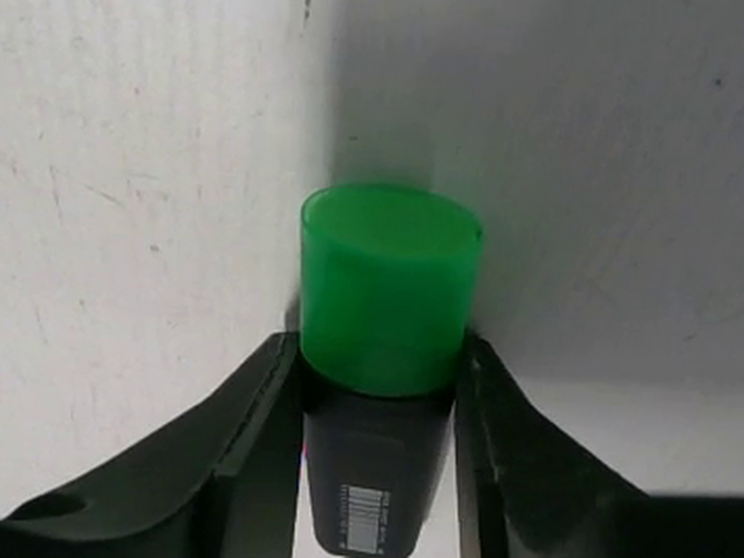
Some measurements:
Give your best guess for how wide the green cap at (x=389, y=249) is. Measure in metres. Tell me briefly.
I'd estimate 0.025 m.
